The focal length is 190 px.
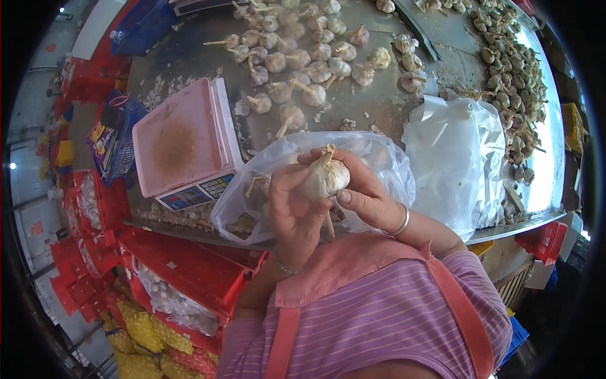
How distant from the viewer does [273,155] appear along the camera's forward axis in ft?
1.162

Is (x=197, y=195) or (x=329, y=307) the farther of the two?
(x=197, y=195)

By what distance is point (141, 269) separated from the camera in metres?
0.613

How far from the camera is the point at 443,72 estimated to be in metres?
0.367

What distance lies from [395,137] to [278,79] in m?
0.340

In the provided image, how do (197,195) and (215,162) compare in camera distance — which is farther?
(197,195)

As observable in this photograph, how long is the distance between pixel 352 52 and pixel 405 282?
486 millimetres

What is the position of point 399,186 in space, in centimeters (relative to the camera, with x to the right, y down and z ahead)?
(20.4, -0.3, 36.1)

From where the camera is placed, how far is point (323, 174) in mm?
199

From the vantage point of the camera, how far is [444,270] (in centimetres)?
18.0

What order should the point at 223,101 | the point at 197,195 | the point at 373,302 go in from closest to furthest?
the point at 373,302, the point at 223,101, the point at 197,195

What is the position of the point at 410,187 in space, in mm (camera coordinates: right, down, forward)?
(250, -1, 388)

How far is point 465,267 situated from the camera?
18.2cm

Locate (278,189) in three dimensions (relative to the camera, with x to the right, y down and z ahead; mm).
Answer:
(-23, 1, 208)

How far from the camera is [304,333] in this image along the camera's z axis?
175 mm

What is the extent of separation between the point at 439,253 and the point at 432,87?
1.403 feet

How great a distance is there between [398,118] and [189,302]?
86.5 centimetres

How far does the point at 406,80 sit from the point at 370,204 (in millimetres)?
378

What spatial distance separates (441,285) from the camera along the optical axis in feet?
0.540

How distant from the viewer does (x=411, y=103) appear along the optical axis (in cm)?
40.9

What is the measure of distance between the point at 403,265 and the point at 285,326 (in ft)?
0.542

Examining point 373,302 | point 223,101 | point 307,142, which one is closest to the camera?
point 373,302

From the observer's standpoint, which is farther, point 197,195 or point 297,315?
point 197,195
